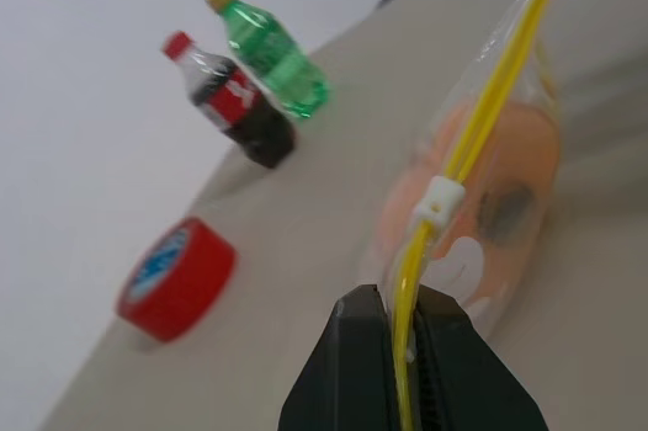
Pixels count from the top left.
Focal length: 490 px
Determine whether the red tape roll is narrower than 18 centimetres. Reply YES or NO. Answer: YES.
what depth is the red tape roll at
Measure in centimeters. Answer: 38.5 centimetres.
